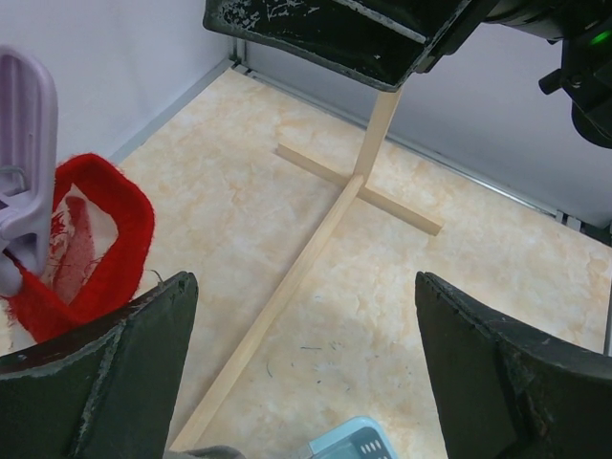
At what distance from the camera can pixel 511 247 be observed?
602mm

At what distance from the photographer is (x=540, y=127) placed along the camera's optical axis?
2.062ft

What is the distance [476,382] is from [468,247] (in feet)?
1.745

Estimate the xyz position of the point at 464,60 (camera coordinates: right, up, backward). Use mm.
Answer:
(235, 251, -611)

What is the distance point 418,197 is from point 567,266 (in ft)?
0.769

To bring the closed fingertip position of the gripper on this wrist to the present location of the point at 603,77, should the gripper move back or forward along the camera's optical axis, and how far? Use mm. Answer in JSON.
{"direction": "forward", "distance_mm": 50}

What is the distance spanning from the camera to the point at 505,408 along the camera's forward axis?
83 millimetres

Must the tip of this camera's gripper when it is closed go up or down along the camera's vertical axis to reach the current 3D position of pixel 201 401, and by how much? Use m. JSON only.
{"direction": "down", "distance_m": 0.164}

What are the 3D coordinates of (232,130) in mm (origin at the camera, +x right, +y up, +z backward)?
(-117, 158, -661)

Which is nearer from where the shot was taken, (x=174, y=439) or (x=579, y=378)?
(x=579, y=378)

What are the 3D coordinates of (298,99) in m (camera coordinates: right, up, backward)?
(-0.013, 0.233, -0.743)

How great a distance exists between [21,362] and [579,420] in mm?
92

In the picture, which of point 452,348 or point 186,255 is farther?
point 186,255

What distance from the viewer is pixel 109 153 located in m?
0.608

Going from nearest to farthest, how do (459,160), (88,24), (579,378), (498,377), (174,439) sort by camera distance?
1. (579,378)
2. (498,377)
3. (174,439)
4. (88,24)
5. (459,160)

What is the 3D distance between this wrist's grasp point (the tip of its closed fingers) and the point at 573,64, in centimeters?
18.2

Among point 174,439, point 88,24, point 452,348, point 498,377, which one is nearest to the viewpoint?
point 498,377

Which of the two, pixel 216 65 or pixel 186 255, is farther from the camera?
pixel 216 65

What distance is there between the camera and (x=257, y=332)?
0.469 m

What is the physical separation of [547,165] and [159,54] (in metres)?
0.637

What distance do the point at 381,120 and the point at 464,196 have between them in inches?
9.07

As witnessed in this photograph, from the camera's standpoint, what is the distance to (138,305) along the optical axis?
109 millimetres

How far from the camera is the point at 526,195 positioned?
680 mm

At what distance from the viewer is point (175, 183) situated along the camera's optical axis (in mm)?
592

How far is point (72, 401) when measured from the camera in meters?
0.071

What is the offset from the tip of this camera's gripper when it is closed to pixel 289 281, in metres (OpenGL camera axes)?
(-0.020, -0.045, -0.362)

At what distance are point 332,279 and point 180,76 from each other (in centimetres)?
42.6
